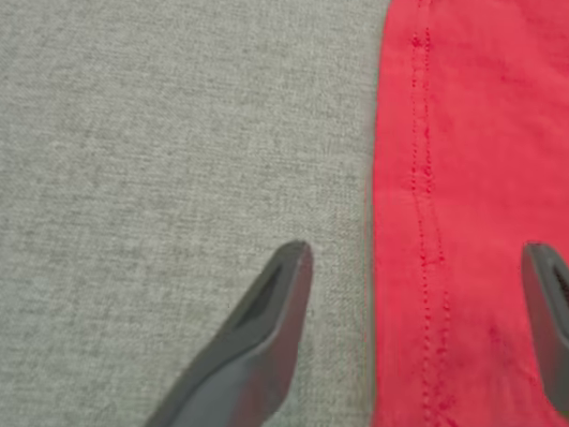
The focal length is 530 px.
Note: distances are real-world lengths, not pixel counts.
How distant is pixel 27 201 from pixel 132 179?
0.024 metres

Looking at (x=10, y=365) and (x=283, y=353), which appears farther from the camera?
(x=10, y=365)

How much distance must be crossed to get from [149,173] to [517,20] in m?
0.146

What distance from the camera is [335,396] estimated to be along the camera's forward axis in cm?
11.5

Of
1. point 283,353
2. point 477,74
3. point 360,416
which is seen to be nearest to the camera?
point 283,353

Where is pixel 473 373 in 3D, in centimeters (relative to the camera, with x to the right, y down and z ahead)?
(4.4, 3.8, 11.6)

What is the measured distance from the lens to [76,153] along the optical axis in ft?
0.501

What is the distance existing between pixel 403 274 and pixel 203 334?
0.050 meters

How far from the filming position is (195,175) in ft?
0.492

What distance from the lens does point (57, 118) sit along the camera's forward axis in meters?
0.160

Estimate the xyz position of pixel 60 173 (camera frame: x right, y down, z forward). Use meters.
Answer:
(-0.056, -0.010, 0.148)

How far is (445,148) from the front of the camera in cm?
16.1

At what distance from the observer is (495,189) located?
0.153 metres

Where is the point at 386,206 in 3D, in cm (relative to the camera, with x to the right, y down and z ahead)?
(2.8, -0.2, 14.5)

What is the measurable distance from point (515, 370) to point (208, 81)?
0.413 ft

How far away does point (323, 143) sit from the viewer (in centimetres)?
16.0

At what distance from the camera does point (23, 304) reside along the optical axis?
4.97 inches

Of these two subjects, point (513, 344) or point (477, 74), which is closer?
point (513, 344)

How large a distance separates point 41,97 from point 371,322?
0.113 meters

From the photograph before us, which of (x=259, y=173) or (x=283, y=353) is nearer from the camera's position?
(x=283, y=353)

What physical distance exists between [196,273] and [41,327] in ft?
0.110

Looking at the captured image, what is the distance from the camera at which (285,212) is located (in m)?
0.144

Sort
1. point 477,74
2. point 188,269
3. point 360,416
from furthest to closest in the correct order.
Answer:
point 477,74
point 188,269
point 360,416
